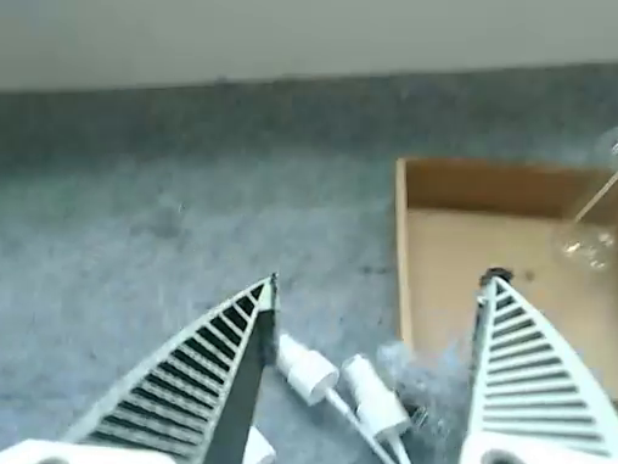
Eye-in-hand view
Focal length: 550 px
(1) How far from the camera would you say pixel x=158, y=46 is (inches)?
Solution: 17.9 inches
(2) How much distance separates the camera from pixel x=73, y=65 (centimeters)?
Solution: 46.0 centimeters
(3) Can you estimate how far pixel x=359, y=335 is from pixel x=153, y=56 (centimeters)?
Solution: 30.1 centimeters
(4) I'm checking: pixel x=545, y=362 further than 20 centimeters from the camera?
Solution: no
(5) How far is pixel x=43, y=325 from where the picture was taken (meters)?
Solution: 0.319 meters
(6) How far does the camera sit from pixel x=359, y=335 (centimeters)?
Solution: 31.6 centimeters
